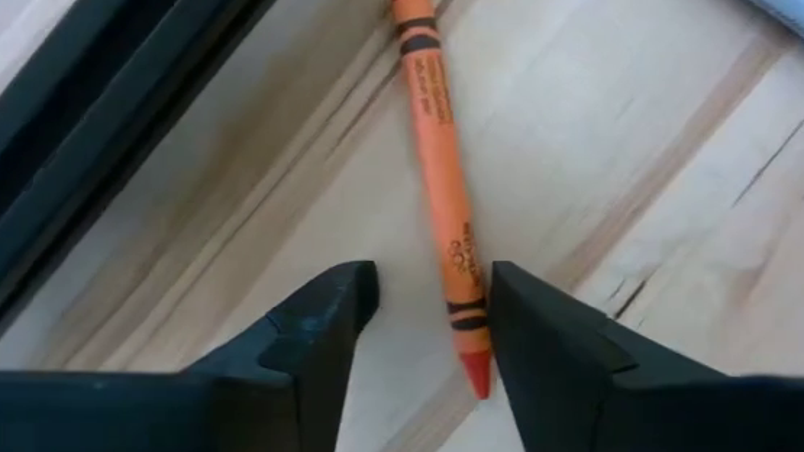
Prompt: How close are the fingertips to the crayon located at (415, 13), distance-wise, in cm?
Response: 5.9 cm

